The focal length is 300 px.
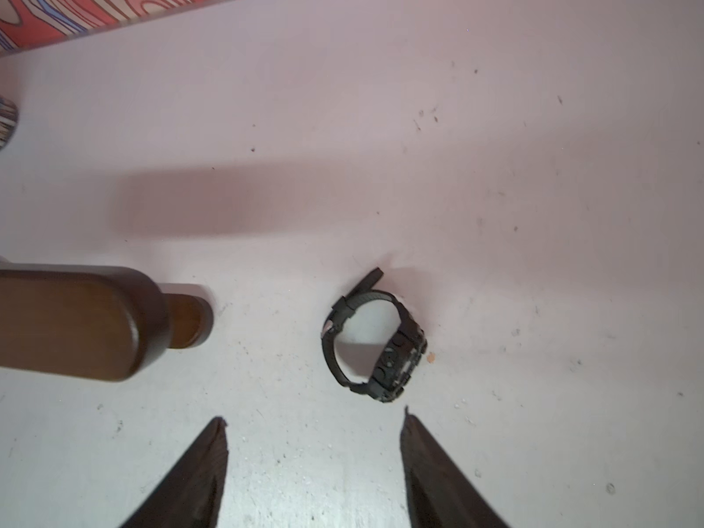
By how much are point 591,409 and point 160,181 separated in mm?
430

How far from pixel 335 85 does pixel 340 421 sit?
30.1 centimetres

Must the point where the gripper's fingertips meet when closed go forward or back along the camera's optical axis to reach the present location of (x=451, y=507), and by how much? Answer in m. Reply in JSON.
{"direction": "back", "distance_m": 0.028}

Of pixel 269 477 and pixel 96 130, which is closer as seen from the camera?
pixel 269 477

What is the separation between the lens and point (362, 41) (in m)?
0.315

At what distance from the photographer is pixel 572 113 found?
0.274 metres

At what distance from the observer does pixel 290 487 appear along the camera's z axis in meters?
0.234

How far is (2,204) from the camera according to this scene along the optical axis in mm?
332

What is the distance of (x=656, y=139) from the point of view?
0.262 m

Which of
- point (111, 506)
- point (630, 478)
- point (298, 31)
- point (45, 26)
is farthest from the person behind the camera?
point (45, 26)

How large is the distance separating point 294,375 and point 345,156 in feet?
0.646

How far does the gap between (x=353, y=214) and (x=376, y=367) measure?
0.434ft

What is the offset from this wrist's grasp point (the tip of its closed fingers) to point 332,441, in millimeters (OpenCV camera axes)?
(-6, 84, 144)

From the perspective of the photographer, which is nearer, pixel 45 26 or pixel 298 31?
pixel 298 31

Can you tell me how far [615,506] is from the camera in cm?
21.5

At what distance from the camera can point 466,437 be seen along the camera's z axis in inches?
9.09

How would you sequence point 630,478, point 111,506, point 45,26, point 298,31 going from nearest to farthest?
point 630,478
point 111,506
point 298,31
point 45,26

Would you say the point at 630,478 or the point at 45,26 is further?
the point at 45,26

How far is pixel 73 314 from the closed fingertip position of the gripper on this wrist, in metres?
0.116

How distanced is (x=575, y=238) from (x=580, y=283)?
33mm

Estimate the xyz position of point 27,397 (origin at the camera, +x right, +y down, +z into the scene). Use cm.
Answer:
(-34.8, 13.4, 27.4)

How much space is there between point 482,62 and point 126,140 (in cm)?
39.9

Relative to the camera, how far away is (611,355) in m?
0.234

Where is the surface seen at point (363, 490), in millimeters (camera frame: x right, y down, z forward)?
(7, 162, 230)

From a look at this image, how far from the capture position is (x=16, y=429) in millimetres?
268

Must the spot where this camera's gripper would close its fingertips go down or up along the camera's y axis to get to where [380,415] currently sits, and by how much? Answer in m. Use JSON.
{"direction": "down", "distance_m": 0.061}

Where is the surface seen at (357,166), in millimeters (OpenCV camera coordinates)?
(3, -87, 286)
